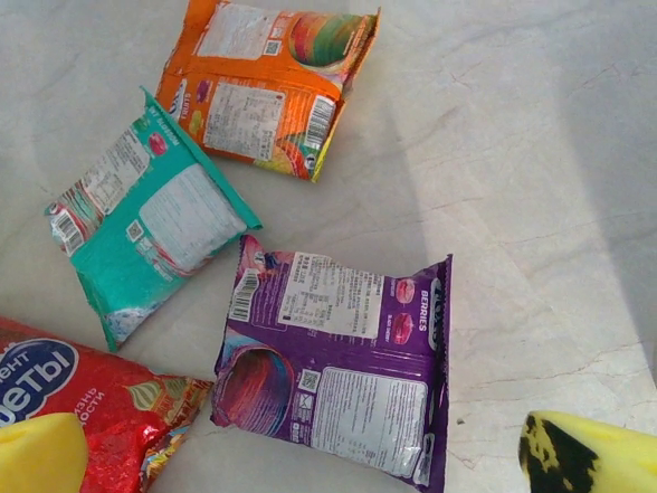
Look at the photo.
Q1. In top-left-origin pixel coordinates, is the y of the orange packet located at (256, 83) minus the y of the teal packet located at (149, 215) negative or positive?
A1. negative

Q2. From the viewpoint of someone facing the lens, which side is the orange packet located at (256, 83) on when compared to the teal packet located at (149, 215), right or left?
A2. left

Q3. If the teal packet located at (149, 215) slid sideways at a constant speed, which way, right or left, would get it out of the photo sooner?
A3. left

